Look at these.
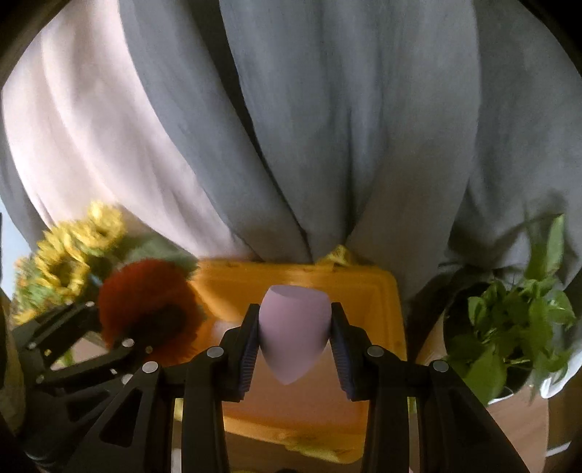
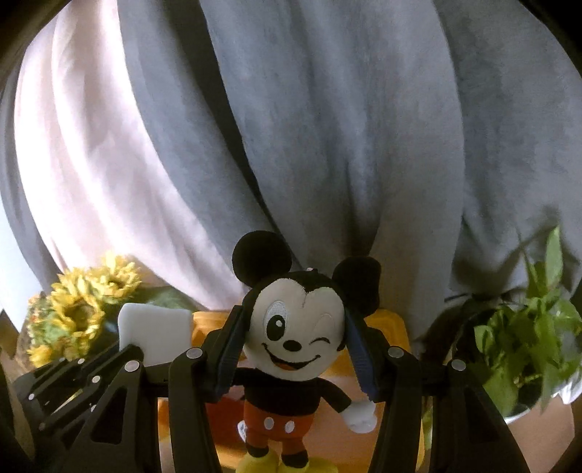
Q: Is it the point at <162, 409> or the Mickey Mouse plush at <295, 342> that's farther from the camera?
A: point at <162, 409>
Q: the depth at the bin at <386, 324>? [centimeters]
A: 23.4
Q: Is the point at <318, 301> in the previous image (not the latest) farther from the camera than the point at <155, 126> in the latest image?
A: no
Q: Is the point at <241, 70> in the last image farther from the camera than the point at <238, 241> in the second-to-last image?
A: no
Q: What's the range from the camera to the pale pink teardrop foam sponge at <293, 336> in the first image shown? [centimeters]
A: 9.7
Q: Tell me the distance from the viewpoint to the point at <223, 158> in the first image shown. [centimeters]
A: 17.3
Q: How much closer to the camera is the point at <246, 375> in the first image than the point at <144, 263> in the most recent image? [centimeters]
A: 20.3
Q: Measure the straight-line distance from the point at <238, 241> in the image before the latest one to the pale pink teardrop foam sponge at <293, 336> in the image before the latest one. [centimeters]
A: 29.1
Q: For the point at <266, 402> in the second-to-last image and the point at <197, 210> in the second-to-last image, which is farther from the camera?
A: point at <197, 210> in the second-to-last image
